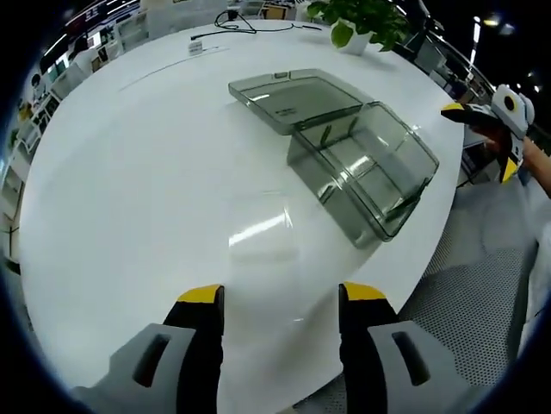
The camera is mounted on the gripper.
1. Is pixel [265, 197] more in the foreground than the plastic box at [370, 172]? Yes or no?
yes
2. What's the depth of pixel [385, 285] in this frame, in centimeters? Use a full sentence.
The z-distance from the camera to pixel [385, 285] is 14 cm.
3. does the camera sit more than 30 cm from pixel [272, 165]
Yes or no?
no
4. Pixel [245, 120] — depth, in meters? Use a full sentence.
From where the picture was taken, pixel [245, 120] is about 0.20 m away.
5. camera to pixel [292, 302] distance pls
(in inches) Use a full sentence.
Pixel [292, 302] appears at a camera distance of 5 in.
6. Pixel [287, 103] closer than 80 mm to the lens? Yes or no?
no
